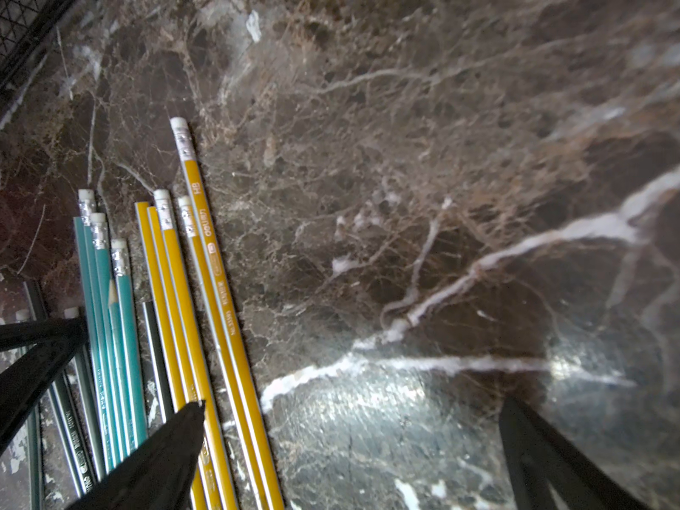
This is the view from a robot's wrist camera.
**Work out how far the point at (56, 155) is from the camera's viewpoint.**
around 7.0 inches

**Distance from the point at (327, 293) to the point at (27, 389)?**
around 7.3 inches

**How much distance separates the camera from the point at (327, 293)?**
around 4.9 inches

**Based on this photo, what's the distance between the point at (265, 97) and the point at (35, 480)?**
around 13.5 inches

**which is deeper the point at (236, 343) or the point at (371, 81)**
the point at (236, 343)

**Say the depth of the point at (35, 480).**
around 9.2 inches

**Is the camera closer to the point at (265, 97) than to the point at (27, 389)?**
yes

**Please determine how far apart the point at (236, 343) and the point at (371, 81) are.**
around 4.8 inches

